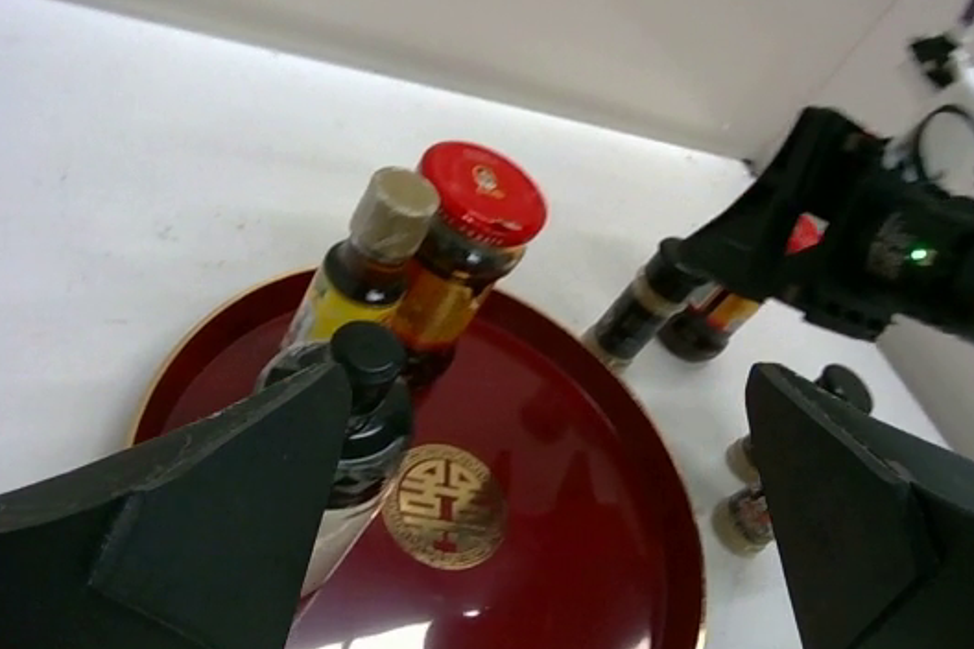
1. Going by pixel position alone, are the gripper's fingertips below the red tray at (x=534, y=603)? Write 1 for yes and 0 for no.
0.
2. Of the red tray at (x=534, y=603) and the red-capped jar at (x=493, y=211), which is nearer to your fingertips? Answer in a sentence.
The red-capped jar, it's closer.
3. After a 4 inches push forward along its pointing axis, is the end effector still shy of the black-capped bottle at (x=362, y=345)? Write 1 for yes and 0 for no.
0
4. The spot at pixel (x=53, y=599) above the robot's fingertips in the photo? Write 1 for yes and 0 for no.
0.
